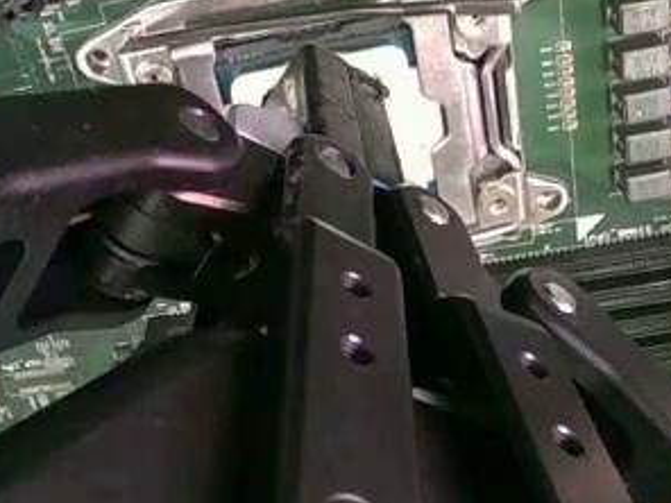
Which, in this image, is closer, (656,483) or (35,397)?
(656,483)

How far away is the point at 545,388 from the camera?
0.097 metres

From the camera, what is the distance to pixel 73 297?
0.104 metres

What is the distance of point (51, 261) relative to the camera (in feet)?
0.343

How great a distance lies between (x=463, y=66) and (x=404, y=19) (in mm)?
17

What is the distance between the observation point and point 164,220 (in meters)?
0.105

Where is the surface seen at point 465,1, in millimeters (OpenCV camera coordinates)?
(27, -53, 187)

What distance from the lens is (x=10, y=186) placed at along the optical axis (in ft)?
0.274

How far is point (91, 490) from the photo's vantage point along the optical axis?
66 millimetres

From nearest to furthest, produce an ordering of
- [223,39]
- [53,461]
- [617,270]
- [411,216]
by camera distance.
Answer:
[53,461]
[411,216]
[223,39]
[617,270]

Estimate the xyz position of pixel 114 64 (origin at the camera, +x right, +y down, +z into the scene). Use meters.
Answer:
(-0.049, -0.042, 0.194)

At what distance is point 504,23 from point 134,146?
0.115 meters

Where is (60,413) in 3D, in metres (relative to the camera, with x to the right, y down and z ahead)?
(-0.022, 0.013, 0.073)

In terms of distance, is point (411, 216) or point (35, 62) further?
point (35, 62)

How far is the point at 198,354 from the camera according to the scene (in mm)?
85

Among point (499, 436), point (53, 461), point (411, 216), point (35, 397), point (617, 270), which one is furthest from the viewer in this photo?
point (35, 397)

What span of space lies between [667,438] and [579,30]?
0.378 ft

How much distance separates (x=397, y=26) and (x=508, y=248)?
68 mm

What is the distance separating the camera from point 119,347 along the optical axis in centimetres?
24.1

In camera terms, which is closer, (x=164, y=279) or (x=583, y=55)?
(x=164, y=279)

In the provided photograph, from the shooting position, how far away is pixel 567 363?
0.114 m

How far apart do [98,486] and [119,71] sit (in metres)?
0.144

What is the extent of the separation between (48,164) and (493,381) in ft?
0.165
